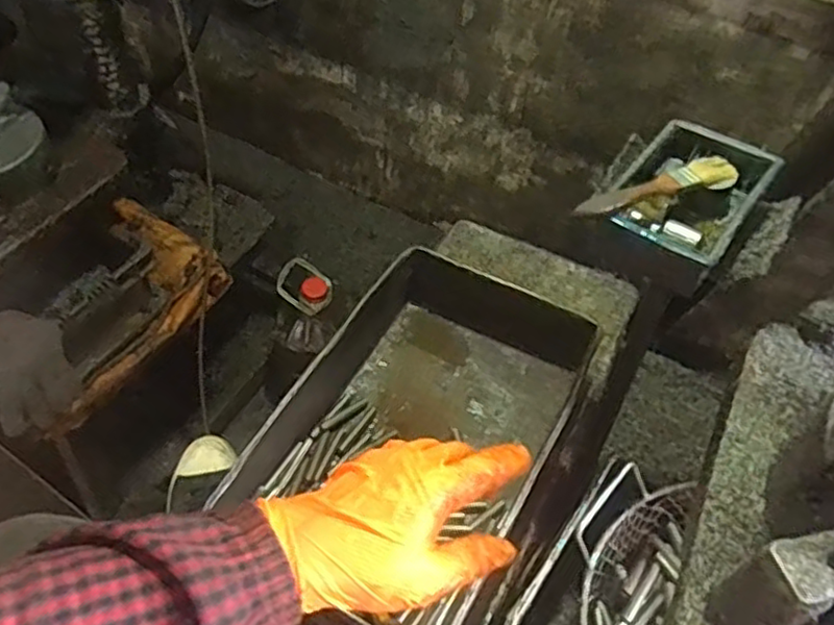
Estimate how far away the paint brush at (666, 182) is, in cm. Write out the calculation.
Edges: (573, 209), (739, 174)
Real size across the line of sight ≈ 13.9 cm
Size in the image = √((739 − 573)² + (209 − 174)²) = 170 px
Focal length ≈ 690 px
Depth = focal length × real size ÷ size in the image = 690 × 13.9 ÷ 170 = 56.4 cm
